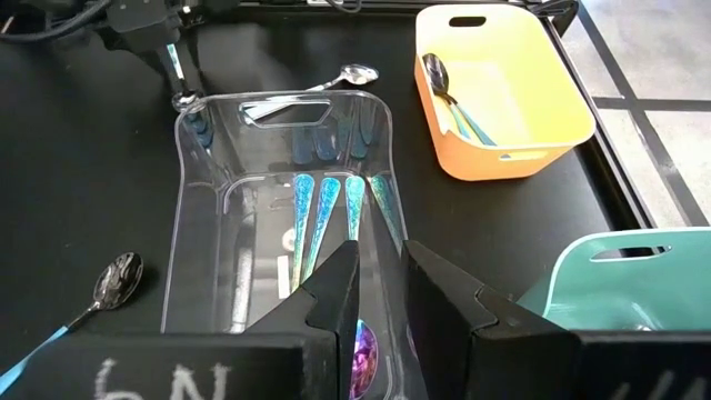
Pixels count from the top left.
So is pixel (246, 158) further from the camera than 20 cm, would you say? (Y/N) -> Y.
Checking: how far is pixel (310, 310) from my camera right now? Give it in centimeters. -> 6.4 cm.
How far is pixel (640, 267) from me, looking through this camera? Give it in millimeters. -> That's 281 mm.
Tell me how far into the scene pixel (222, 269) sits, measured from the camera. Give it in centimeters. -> 32.8 cm from the camera.
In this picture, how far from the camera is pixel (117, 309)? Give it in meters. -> 0.306 m.
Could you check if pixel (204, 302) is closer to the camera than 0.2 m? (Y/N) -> N.
